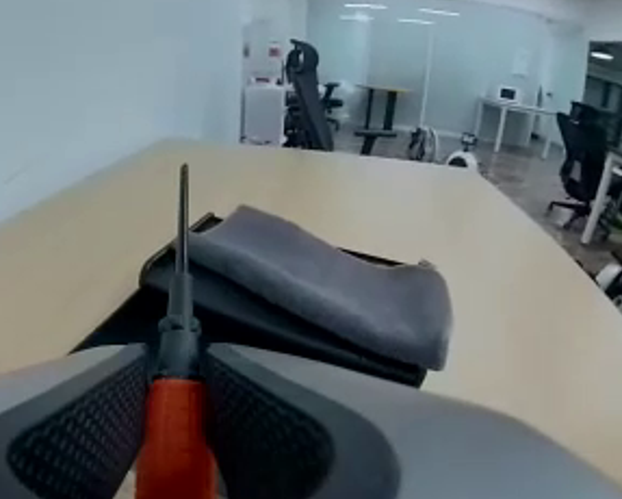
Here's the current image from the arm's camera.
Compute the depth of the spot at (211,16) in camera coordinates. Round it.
Roughly 128 centimetres
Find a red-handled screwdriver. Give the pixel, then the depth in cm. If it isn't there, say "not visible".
(174,456), 9 centimetres
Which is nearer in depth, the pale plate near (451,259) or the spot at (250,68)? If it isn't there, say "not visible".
not visible
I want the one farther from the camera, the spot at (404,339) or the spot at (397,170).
The spot at (397,170)
